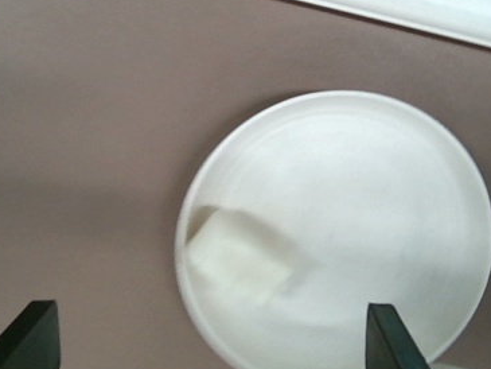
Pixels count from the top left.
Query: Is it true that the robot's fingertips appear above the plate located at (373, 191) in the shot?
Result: no
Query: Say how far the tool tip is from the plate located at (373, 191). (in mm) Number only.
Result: 197
